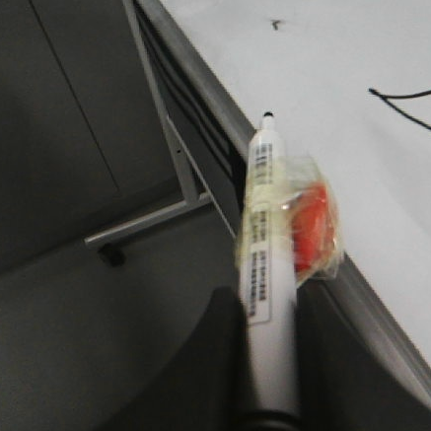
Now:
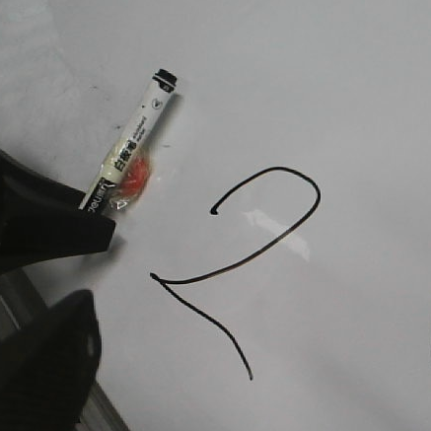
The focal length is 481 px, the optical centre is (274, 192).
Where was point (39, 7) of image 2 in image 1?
out of view
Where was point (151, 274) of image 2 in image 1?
[370, 90]
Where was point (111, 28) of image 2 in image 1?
out of view
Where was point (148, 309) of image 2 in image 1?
[365, 126]
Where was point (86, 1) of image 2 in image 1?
out of view
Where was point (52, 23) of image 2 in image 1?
out of view
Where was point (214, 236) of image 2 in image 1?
out of view
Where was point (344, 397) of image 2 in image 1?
out of view
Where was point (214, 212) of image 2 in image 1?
out of view
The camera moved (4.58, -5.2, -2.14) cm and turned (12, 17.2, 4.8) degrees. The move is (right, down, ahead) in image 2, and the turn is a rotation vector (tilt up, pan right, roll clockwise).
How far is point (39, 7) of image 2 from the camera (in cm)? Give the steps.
Match in image 1: out of view, so can't triangulate
Depth by eye ≈ 46.3 cm
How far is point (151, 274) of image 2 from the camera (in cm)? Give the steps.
Match in image 1: (370, 90)
Lens distortion: small
Corrected for the turn = (370, 90) rotated by (-12, -17.2, -4.8) degrees = (219, 192)
Shift in y = 192 - 274 = -82 px
Pixels from centre = 192 - 192 = 0 px
Depth = (focal length · move down - pixels from centre · move ahead) / shift = (481 · (-5.2) - 0 · (-2.14)) / (-82) = (-2501.2 - 0) / (-82) = -2501.2 / (-82) = 30.5 cm
